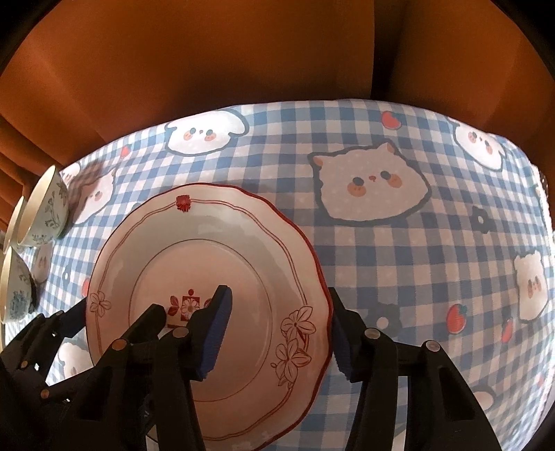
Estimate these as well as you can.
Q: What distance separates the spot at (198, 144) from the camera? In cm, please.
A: Around 20.6 cm
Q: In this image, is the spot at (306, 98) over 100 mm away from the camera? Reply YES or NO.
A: YES
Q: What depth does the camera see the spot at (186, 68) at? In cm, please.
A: Around 16.3 cm
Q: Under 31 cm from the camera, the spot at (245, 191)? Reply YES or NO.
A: YES
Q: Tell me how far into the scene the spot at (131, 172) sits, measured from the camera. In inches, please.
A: Around 8.3 in
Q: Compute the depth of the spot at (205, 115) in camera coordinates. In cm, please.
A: Around 21.1 cm
